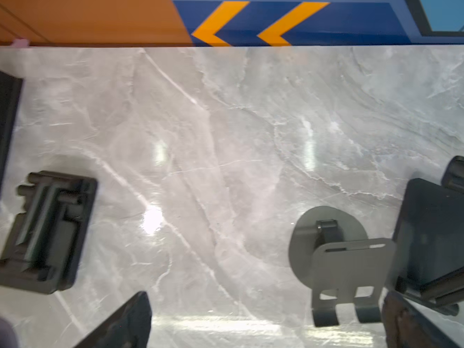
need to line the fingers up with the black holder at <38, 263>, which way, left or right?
It's left for the black holder at <38, 263>.
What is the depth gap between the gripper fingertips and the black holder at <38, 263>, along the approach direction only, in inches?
Still 4.2in.
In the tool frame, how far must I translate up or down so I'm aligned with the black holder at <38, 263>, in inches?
Go 3.8in down.
